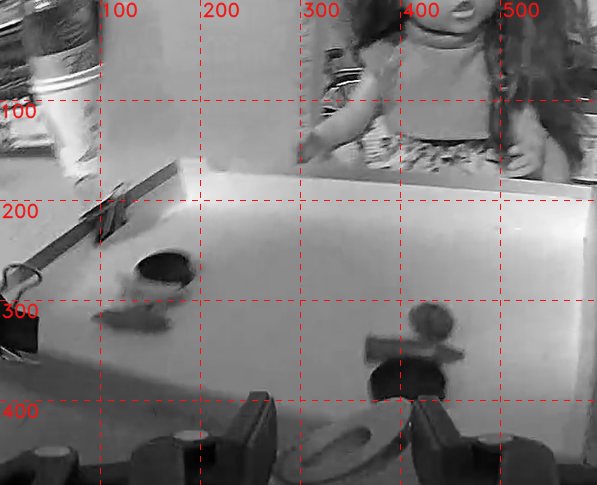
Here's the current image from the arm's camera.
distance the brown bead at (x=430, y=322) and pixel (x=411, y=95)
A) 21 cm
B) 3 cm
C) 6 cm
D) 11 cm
A
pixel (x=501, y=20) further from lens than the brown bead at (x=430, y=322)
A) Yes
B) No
A
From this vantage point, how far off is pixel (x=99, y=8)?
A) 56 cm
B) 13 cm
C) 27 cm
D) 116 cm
A
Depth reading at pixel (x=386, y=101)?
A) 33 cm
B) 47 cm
B
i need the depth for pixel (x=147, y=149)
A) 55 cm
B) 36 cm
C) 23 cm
A
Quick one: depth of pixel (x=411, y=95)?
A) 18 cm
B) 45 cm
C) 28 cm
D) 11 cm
B
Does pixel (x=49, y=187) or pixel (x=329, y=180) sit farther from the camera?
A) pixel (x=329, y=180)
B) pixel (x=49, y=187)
B
